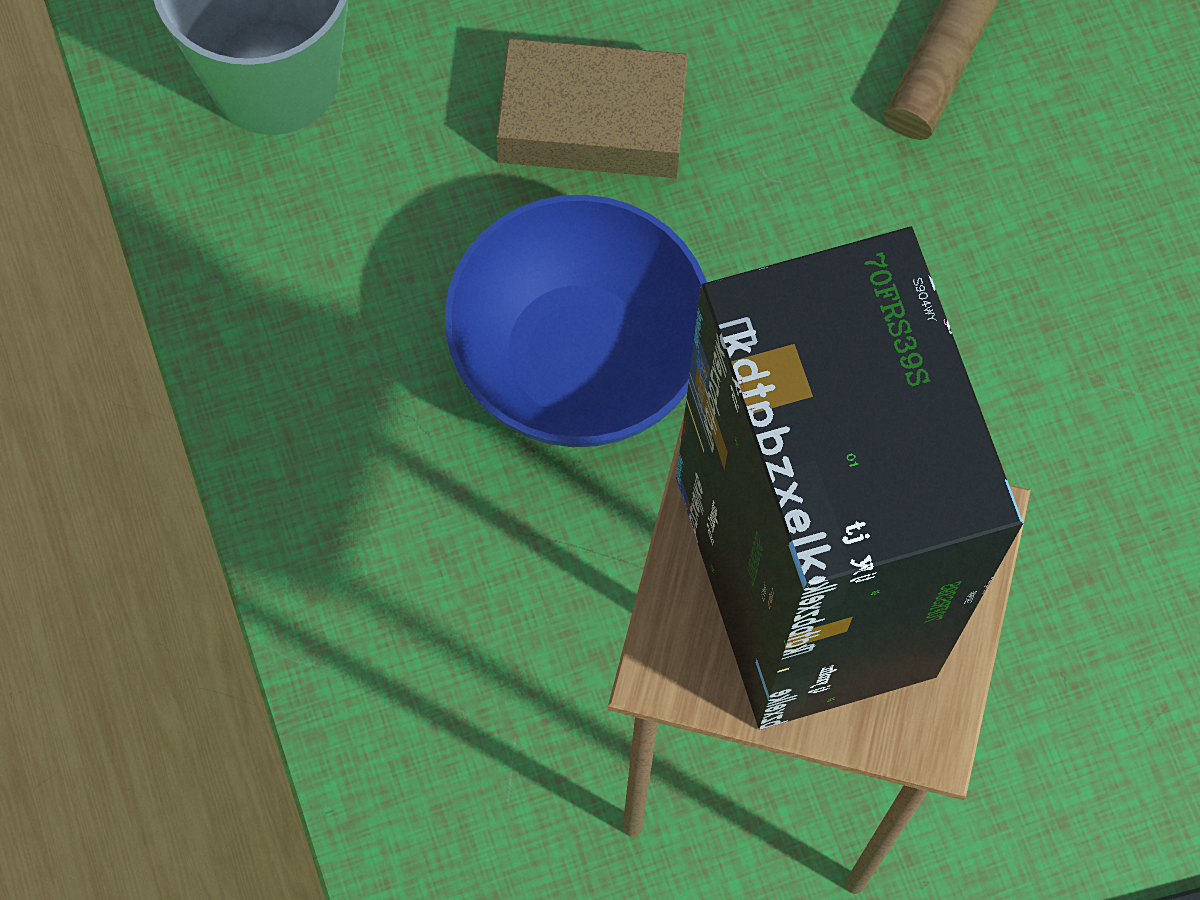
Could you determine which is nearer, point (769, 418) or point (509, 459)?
point (769, 418)

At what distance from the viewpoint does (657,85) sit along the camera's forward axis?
1.188 meters

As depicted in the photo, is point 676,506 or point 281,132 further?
point 281,132

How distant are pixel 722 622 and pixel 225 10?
1.585 ft

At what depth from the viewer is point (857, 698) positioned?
853mm

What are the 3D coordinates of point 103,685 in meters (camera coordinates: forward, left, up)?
(1.749, 0.342, -0.162)

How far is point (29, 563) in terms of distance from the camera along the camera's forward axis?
5.832 feet

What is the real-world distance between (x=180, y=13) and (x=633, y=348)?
0.258 m

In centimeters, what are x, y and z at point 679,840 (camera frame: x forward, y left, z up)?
(110.0, -3.4, -16.9)

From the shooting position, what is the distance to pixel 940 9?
3.978ft

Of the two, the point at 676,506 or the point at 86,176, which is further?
the point at 86,176

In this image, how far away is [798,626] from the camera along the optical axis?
73.1 cm

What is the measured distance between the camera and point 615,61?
1191 mm

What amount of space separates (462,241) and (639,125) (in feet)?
0.325

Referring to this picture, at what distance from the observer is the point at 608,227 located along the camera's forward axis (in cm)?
116.4

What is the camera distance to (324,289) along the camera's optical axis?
1183 mm

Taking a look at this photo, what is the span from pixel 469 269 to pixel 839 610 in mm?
455
